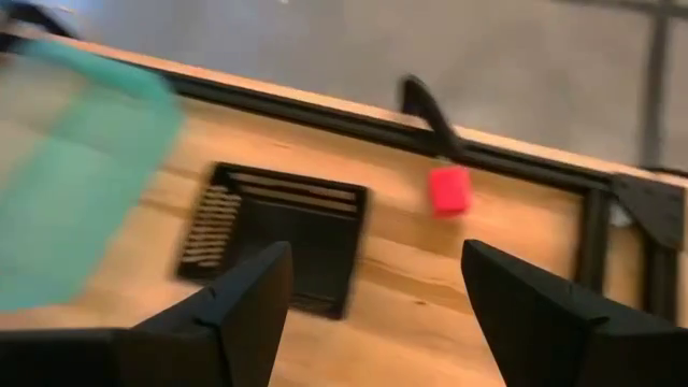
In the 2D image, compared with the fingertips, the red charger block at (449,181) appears higher.
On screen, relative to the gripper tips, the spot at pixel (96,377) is lower.
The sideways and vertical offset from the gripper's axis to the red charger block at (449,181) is 8 cm to the right and 5 cm down.
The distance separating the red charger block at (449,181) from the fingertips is 23 cm.
